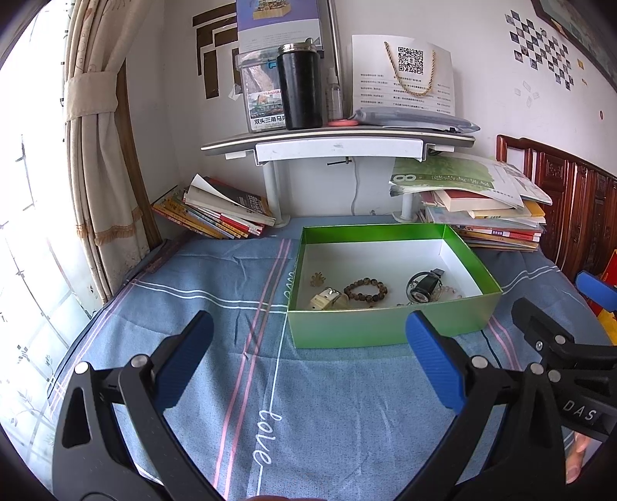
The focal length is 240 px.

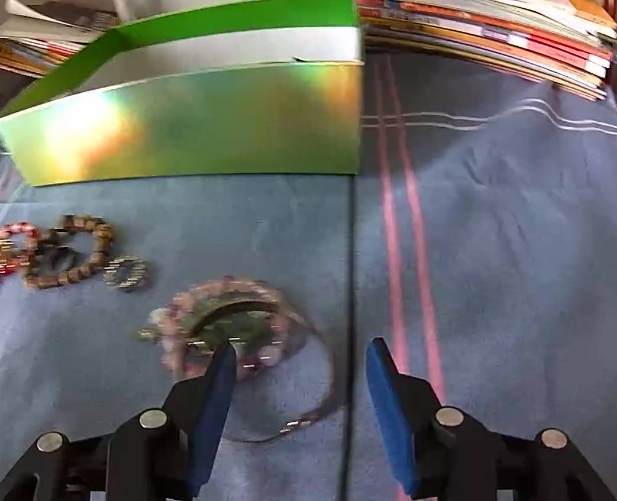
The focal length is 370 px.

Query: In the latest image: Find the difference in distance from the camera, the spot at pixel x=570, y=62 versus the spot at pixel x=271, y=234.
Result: 8.0 cm
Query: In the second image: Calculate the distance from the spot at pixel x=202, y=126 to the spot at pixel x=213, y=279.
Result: 9.0 cm
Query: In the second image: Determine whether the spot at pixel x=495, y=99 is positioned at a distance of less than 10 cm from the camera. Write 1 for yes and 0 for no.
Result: 0
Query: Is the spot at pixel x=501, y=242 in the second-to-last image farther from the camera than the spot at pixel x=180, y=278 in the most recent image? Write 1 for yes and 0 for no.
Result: 1
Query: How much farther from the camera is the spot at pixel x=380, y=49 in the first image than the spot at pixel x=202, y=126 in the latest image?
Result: 14.5 cm
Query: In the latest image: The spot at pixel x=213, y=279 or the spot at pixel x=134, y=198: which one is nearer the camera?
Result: the spot at pixel x=213, y=279
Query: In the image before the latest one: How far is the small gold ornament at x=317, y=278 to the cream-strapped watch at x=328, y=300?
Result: 10.8 cm
